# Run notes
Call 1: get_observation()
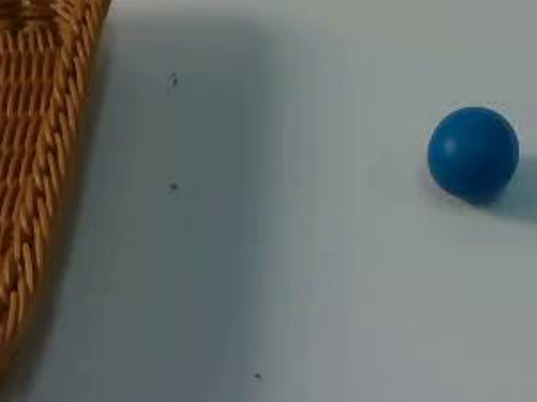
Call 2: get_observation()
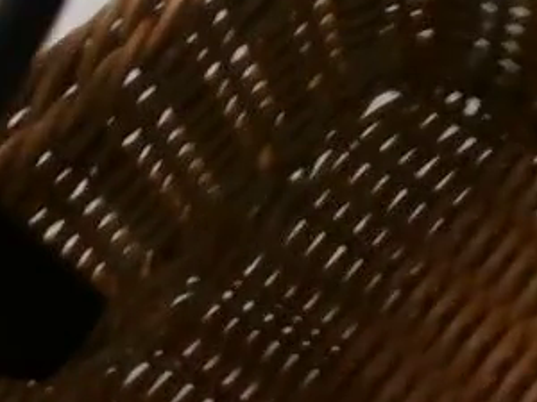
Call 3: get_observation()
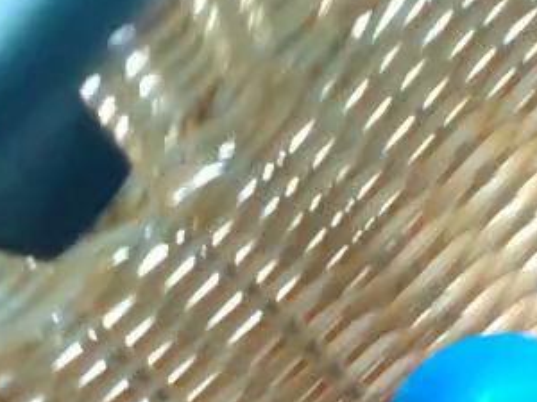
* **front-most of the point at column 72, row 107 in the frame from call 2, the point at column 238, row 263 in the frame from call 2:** The point at column 72, row 107 in the frame from call 2
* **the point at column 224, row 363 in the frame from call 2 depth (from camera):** 30.5 cm
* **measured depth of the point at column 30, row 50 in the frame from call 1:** 58.0 cm
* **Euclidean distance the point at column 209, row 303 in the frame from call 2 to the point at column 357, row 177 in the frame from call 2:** 5.7 cm
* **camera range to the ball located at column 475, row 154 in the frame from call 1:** 48.2 cm
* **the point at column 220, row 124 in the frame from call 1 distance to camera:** 54.6 cm
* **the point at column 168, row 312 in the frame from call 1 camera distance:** 47.0 cm
